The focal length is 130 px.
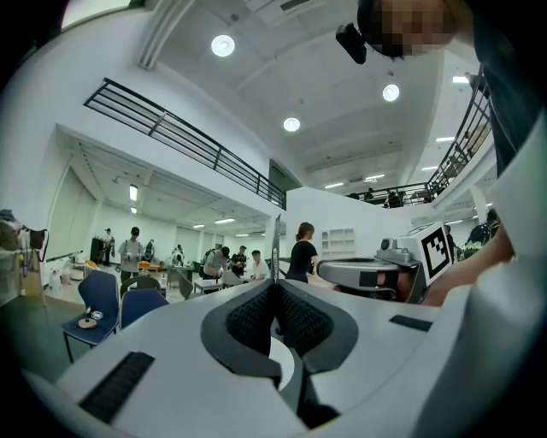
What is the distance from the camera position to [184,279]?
1590 millimetres

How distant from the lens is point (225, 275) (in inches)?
96.28

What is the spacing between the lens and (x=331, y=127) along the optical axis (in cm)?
497.7

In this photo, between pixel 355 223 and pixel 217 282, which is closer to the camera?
pixel 217 282

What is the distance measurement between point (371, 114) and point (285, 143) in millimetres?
4340

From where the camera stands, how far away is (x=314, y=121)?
189.09 inches

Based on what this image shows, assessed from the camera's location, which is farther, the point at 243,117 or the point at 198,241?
the point at 198,241

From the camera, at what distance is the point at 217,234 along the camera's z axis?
8566mm

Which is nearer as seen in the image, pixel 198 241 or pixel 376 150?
pixel 376 150

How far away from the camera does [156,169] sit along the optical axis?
1.940 metres

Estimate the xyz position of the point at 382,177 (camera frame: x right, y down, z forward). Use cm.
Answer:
(806.6, -295.3, 769.6)

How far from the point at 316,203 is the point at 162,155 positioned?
4.945 meters

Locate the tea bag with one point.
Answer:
(276, 243)

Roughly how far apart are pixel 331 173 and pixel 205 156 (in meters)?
8.046

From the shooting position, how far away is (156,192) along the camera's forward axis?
3.292 metres

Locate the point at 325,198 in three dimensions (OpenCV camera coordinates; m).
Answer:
(2.006, -0.750, 4.797)

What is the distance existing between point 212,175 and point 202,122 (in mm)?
1754

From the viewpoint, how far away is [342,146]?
19.744 feet
